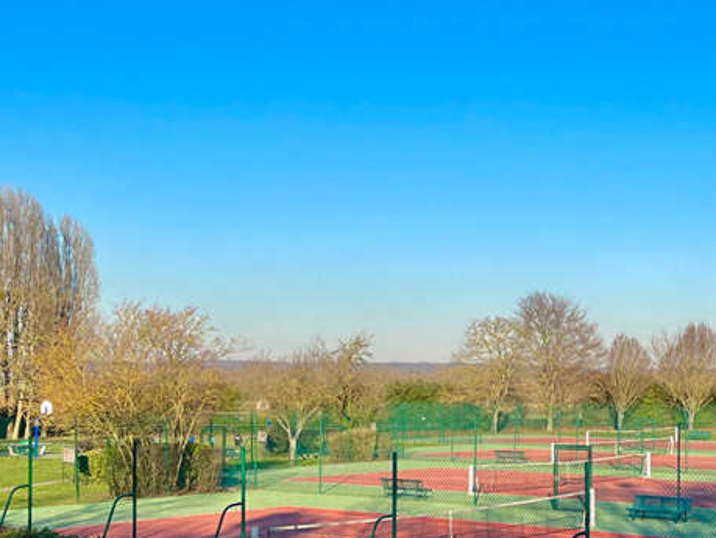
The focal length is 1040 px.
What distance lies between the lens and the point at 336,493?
2948 centimetres

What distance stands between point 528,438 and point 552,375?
41.8ft

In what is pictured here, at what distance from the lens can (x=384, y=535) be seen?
20.1 metres

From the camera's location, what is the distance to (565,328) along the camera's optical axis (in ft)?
202

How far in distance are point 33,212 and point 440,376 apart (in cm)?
2520

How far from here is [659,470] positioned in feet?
117

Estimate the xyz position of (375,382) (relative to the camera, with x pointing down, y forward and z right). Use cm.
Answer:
(572, 5225, 95)

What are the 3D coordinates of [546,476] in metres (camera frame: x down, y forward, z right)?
(7.04, 34.33, 6.38)

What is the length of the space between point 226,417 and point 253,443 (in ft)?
13.9

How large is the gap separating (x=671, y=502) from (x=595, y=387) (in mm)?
37519

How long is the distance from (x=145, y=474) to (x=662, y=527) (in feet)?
50.6

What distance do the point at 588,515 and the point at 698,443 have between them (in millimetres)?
42763

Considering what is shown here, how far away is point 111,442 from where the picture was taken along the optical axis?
31571 millimetres

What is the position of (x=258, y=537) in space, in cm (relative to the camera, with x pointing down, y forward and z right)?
(400, 1569, -144)

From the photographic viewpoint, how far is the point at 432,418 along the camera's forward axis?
48303 mm

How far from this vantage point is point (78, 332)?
129 ft

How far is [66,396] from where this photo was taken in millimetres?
32717

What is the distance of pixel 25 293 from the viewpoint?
2426 inches
